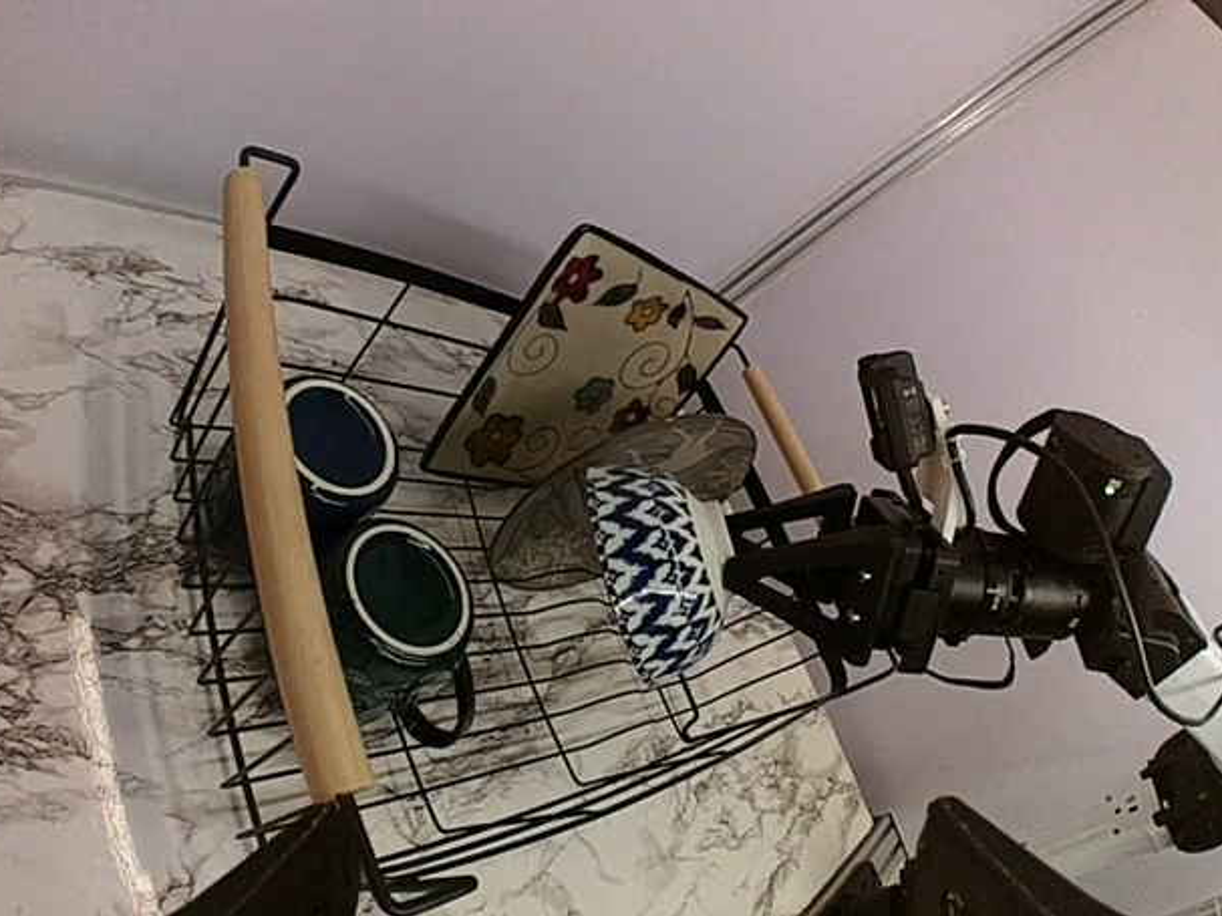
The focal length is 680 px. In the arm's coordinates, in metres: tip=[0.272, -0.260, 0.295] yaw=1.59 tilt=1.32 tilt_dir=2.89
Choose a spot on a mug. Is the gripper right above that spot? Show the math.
Mug: at (399, 602)
Spot straight below the gripper: (204, 910)
Error right in the image ≈ 0.027 m
Error up in the image ≈ 0.150 m
Image right, in the arm's axes = (cos(yaw), sin(yaw)) = (cos(1.59), sin(1.59)) = (-0.019, 1.000)
Image up, in the arm's axes = (-sin(yaw), cos(yaw)) = (-1.000, -0.019)
Move = error right × image right + error up × image up = 0.027 × (-0.019, 1.000) + 0.150 × (-1.000, -0.019) = (-0.151, 0.024) m
New position = tip + move = (0.272, -0.260) + (-0.151, 0.024) = (0.121, -0.236) m
Distance to move = √((-0.151)² + 0.024²) = 0.153 m
Lined up (within 0.02 m)? 0.153 ≥ 0.02, so no
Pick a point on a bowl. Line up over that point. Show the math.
Bowl: at (663, 542)
Spot straight below the gripper: (204, 910)
Error right in the image ≈ 0.095 m
Error up in the image ≈ 0.165 m
Image right, in the arm's axes = (cos(yaw), sin(yaw)) = (cos(1.59), sin(1.59)) = (-0.019, 1.000)
Image up, in the arm's axes = (-sin(yaw), cos(yaw)) = (-1.000, -0.019)
Move = error right × image right + error up × image up = 0.095 × (-0.019, 1.000) + 0.165 × (-1.000, -0.019) = (-0.167, 0.092) m
New position = tip + move = (0.272, -0.260) + (-0.167, 0.092) = (0.105, -0.168) m
Distance to move = √((-0.167)² + 0.092²) = 0.191 m
Already lined up (within 0.02 m)? 0.191 ≥ 0.02, so no
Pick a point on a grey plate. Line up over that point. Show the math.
Grey plate: at (542, 548)
Spot straight below the gripper: (204, 910)
Error right in the image ≈ 0.154 m
Error up in the image ≈ 0.299 m
Image right, in the arm's axes = (cos(yaw), sin(yaw)) = (cos(1.59), sin(1.59)) = (-0.019, 1.000)
Image up, in the arm's axes = (-sin(yaw), cos(yaw)) = (-1.000, -0.019)
Move = error right × image right + error up × image up = 0.154 × (-0.019, 1.000) + 0.299 × (-1.000, -0.019) = (-0.302, 0.148) m
New position = tip + move = (0.272, -0.260) + (-0.302, 0.148) = (-0.030, -0.112) m
Distance to move = √((-0.302)² + 0.148²) = 0.336 m
Already lined up (within 0.02 m)? 0.336 ≥ 0.02, so no
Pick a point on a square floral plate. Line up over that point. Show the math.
Square floral plate: at (613, 333)
Spot straight below the gripper: (204, 910)
Error right in the image ≈ 0.106 m
Error up in the image ≈ 0.400 m
Image right, in the arm's axes = (cos(yaw), sin(yaw)) = (cos(1.59), sin(1.59)) = (-0.019, 1.000)
Image up, in the arm's axes = (-sin(yaw), cos(yaw)) = (-1.000, -0.019)
Move = error right × image right + error up × image up = 0.106 × (-0.019, 1.000) + 0.400 × (-1.000, -0.019) = (-0.402, 0.098) m
New position = tip + move = (0.272, -0.260) + (-0.402, 0.098) = (-0.130, -0.162) m
Distance to move = √((-0.402)² + 0.098²) = 0.414 m
Already lined up (within 0.02 m)? 0.414 ≥ 0.02, so no
